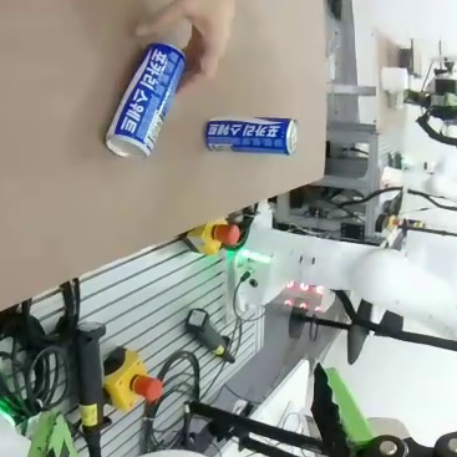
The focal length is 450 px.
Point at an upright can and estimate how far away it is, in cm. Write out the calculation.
Location: (252, 136)
Endpoints: (250, 118), (250, 152)
Apparent size = 152 - 118 = 34 px
Physical size ≈ 4.8 cm
Depth = focal length * physical size / apparent size = 450 * 4.8 / 34 = 63.5 cm
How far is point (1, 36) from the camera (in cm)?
35.2
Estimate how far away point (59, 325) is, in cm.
67.7
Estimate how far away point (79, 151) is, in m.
0.46
